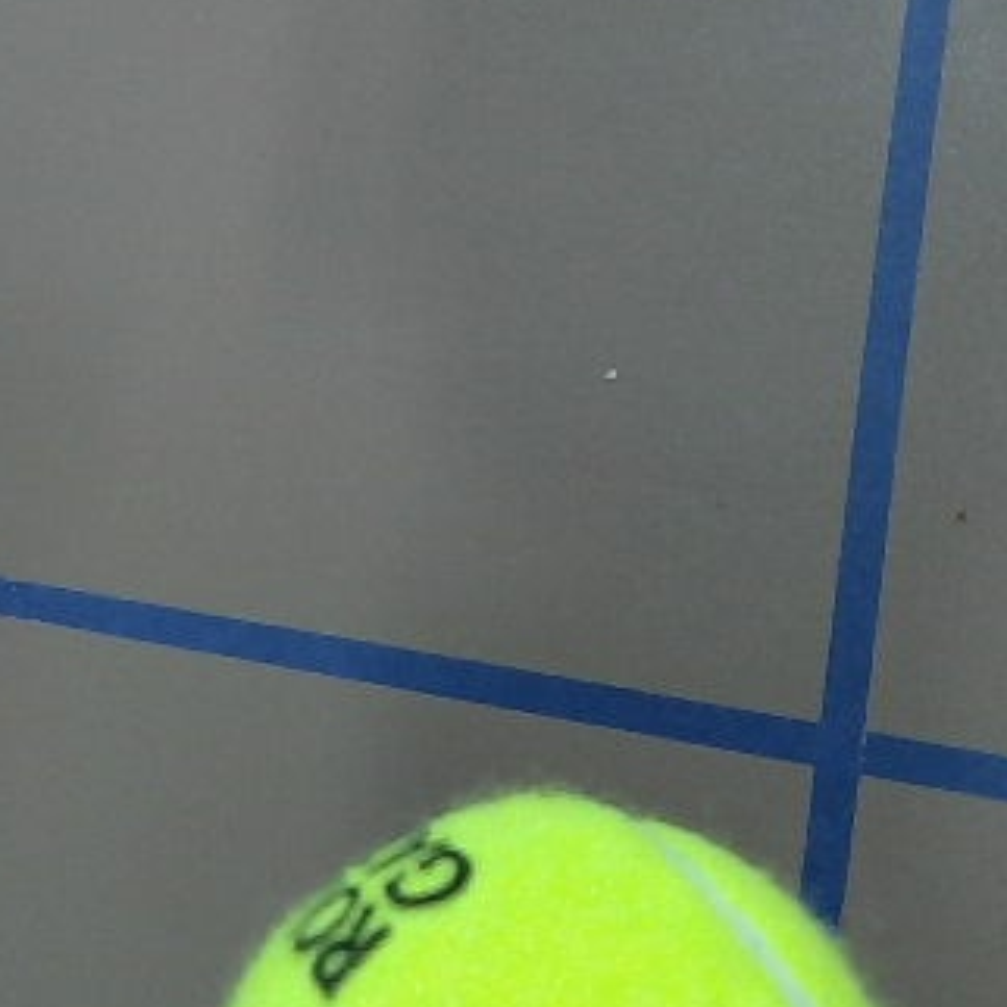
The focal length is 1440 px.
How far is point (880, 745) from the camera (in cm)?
33.6
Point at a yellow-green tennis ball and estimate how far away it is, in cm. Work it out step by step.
Position in the image: (545, 936)
Edges: (270, 935), (830, 935)
Size in pixels = 830 − 270 = 560 px
Physical size ≈ 5.2 cm
Depth = focal length × physical size / size in pixels = 1440 × 5.2 / 560 = 13.4 cm
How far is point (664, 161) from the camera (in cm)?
36.9
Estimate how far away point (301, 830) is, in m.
0.37
